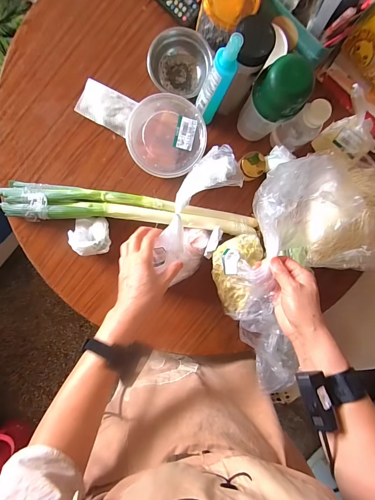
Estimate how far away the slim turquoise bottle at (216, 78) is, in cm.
48.5
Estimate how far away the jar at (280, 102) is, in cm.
50.4
